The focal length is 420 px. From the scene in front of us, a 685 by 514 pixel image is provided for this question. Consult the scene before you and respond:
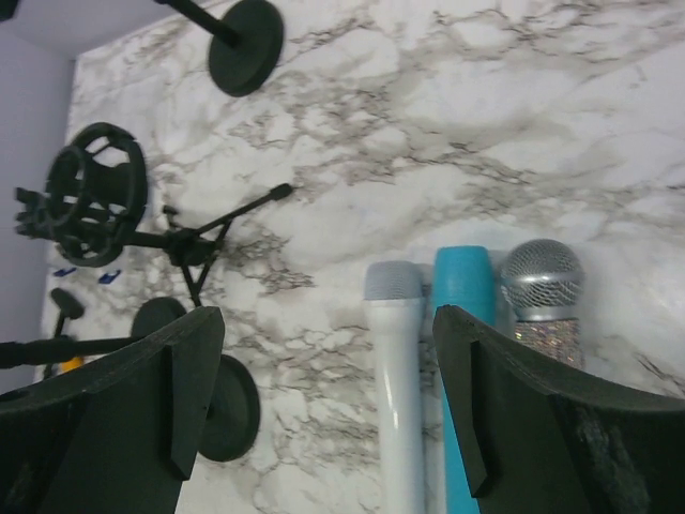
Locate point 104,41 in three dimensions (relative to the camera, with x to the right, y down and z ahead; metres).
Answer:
(-0.384, -0.347, 0.661)

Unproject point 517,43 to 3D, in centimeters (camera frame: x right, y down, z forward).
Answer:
(13.2, -16.6, 32.0)

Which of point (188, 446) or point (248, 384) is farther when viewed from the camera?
point (248, 384)

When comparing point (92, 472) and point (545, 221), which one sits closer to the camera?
point (92, 472)

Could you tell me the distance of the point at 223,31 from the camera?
44.2cm

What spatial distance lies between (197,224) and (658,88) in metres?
0.450

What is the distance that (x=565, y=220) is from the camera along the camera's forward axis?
0.293 m

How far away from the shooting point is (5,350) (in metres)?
0.373

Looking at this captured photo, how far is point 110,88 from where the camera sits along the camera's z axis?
0.638m

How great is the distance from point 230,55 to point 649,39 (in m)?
0.391

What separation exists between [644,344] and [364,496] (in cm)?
24.7

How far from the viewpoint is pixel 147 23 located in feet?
1.958

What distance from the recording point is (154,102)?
572mm

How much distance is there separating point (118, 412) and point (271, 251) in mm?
359

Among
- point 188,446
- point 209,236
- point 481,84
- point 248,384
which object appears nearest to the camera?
point 188,446

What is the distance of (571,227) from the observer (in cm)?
29.0

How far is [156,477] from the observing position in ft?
0.316
